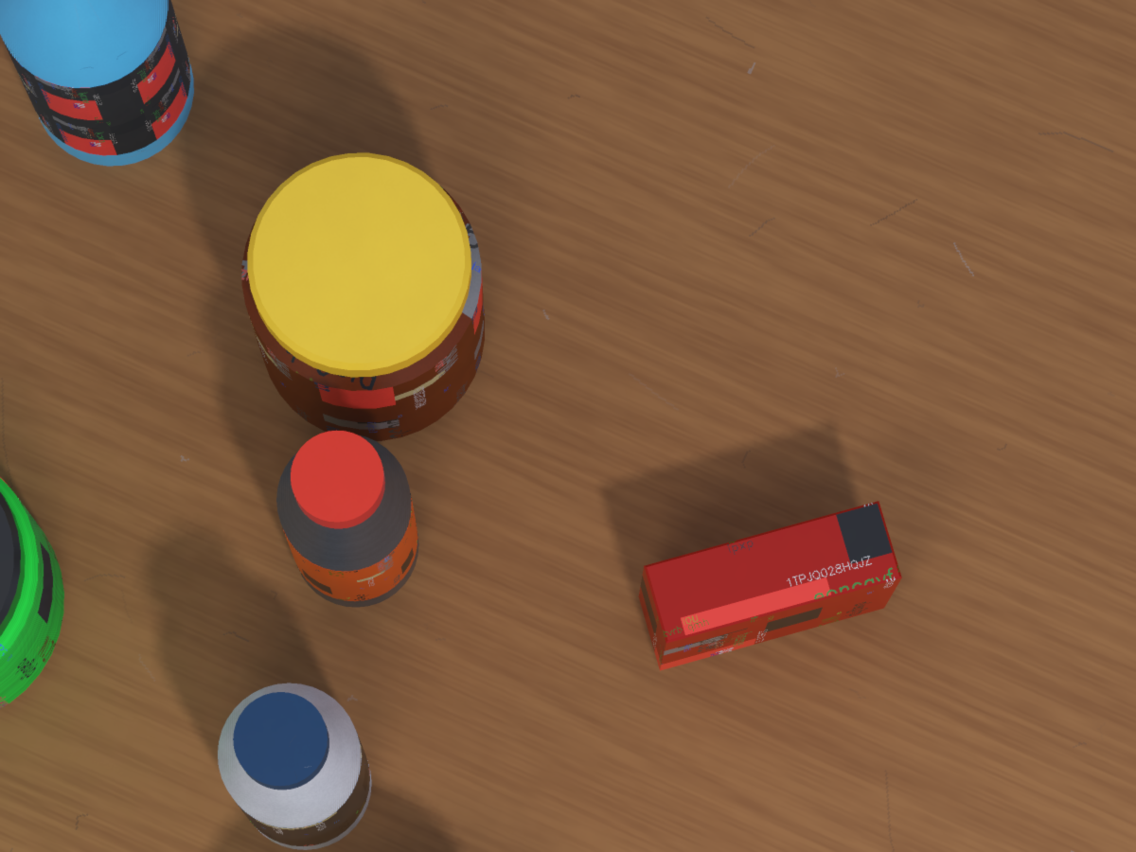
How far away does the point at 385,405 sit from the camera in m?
1.345

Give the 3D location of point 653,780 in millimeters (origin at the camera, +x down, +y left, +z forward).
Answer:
(125, -30, 1388)

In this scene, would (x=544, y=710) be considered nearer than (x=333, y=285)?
No

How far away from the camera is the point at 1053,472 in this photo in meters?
1.410

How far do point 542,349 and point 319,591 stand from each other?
0.394ft

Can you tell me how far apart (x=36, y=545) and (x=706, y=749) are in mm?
249

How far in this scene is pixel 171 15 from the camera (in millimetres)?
1348

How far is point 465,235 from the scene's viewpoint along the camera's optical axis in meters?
1.308

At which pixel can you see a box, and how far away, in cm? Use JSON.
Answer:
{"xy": [769, 585], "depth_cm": 132.9}

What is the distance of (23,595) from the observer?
1.315 metres

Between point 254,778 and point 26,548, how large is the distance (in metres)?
0.128

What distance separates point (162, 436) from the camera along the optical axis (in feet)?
4.627

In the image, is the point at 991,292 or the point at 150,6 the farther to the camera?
the point at 991,292

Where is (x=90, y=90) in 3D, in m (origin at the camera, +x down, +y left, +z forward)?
(-0.114, 0.162, 1.332)

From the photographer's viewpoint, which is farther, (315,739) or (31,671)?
(31,671)

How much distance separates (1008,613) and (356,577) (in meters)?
0.238

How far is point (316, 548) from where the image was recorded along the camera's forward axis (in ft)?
4.261

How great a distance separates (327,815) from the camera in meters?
1.296
